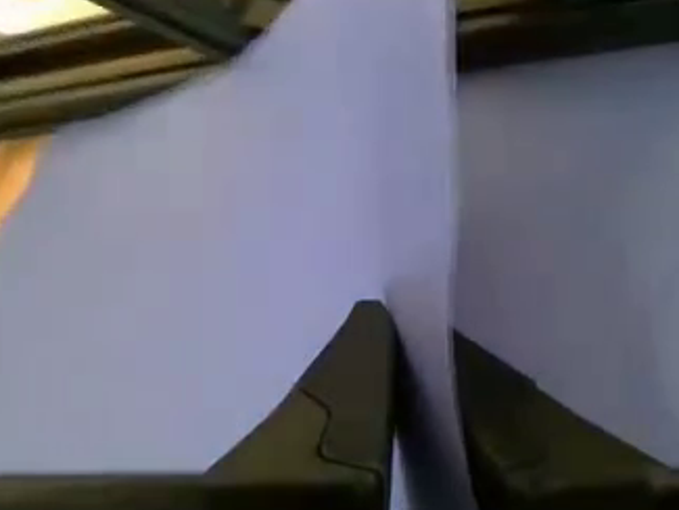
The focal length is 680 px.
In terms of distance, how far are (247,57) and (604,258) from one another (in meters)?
0.174

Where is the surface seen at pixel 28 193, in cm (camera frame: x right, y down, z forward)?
(-15.3, -3.1, 33.1)

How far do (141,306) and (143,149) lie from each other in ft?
0.300

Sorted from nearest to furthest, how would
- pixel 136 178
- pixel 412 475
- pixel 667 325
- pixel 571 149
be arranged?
pixel 412 475, pixel 667 325, pixel 571 149, pixel 136 178

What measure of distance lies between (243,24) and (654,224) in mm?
180

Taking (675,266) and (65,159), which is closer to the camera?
(675,266)

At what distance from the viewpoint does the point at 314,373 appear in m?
0.078

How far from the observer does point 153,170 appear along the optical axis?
0.307 meters

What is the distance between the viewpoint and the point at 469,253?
0.227 m

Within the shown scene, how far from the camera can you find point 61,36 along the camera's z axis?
1.211 ft

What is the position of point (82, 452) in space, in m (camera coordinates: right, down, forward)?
(-0.086, 0.066, 0.230)

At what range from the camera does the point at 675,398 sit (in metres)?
0.178

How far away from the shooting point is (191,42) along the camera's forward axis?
0.289m

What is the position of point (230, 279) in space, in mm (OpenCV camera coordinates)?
(-40, 9, 254)

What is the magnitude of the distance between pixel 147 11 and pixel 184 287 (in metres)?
0.116

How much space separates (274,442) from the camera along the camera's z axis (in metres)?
0.063

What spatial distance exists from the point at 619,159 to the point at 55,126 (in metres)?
0.276

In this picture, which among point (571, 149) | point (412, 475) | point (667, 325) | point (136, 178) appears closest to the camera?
point (412, 475)

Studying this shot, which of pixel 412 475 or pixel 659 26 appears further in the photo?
pixel 659 26

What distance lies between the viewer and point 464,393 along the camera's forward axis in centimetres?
7.3

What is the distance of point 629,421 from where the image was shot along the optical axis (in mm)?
179

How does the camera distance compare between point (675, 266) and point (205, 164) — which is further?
point (205, 164)

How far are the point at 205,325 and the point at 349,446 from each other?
19.0cm
